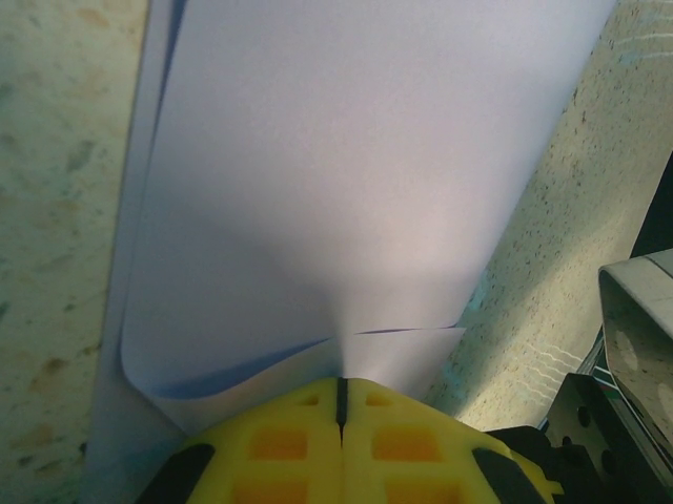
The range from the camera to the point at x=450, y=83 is 3 inches.
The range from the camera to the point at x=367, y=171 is 3 inches.
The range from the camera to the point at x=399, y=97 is 3 inches.
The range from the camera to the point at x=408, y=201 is 4 inches.
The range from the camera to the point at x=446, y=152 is 4 inches.
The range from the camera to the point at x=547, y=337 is 10 inches.
